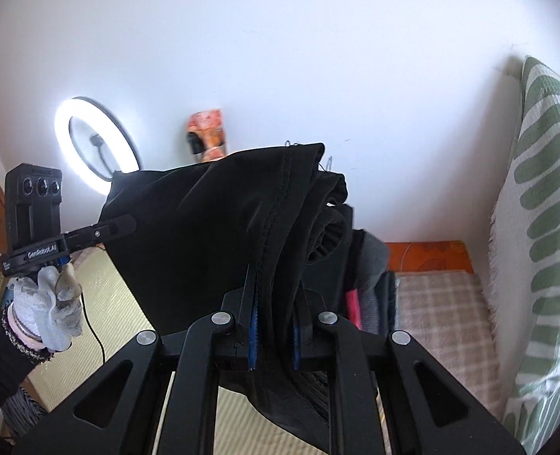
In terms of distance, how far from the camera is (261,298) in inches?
3.53

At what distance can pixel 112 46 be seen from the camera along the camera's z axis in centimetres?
27.6

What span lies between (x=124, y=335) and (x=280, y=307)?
1.663 feet

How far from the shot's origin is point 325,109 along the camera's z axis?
1.087 ft

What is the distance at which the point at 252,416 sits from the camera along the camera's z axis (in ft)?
0.899

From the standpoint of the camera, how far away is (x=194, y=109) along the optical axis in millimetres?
364

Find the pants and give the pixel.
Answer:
(209, 245)

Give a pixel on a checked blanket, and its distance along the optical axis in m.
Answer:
(440, 310), 0.337 m

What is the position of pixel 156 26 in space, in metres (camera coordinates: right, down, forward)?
(-0.201, -0.330, 0.254)

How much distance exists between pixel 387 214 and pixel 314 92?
271 millimetres

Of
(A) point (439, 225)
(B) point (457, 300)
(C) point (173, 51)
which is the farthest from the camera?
(A) point (439, 225)

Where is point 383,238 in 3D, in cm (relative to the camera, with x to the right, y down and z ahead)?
(22.3, 2.7, 48.9)

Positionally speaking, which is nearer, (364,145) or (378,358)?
(378,358)

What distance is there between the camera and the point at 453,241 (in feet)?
1.464

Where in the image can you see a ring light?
(87, 146)

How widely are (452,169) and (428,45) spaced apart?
0.223 m

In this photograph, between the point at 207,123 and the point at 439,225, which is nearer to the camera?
the point at 207,123

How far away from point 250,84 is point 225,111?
0.066m

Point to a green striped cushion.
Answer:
[542, 236]

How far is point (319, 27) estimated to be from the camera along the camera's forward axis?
0.243m

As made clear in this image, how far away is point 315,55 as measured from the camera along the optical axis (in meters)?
0.275
